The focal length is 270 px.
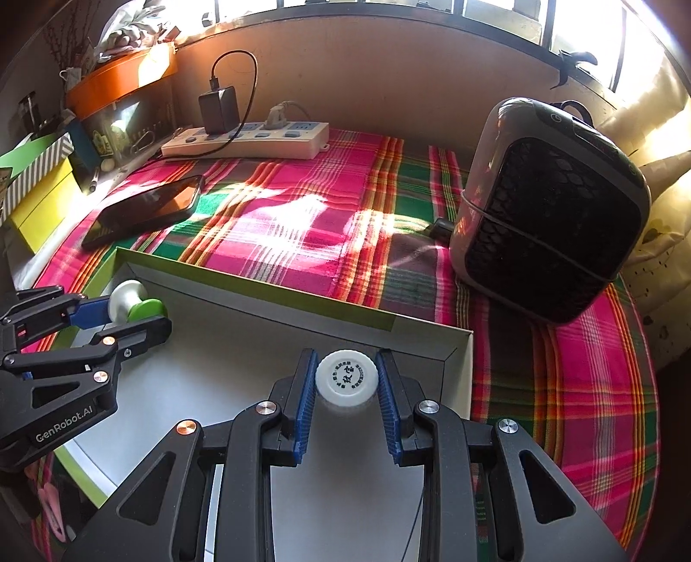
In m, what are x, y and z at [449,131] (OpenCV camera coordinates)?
(0.162, -0.242, 0.331)

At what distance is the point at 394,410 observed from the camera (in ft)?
0.262

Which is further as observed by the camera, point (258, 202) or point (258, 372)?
point (258, 202)

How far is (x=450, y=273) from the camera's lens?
184 millimetres

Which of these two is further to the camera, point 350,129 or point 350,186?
point 350,129

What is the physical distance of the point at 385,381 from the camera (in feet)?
0.316

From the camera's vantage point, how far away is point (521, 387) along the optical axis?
13.1cm

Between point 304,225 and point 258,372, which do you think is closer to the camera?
point 258,372

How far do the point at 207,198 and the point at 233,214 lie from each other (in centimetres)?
5.2

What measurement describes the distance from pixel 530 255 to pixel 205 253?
225mm

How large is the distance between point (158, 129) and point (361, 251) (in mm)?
528

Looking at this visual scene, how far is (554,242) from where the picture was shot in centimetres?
11.0

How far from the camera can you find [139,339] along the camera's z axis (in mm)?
111

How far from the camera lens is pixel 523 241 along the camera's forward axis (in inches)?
4.80

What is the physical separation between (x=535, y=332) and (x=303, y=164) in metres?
0.282

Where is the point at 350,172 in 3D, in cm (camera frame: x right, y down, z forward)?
(0.7, -12.6, 26.7)

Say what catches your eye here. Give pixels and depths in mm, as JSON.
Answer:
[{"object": "small heater", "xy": [548, 224], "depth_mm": 107}, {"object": "white round bottle cap", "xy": [347, 378], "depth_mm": 107}]

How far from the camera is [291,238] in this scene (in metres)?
0.199
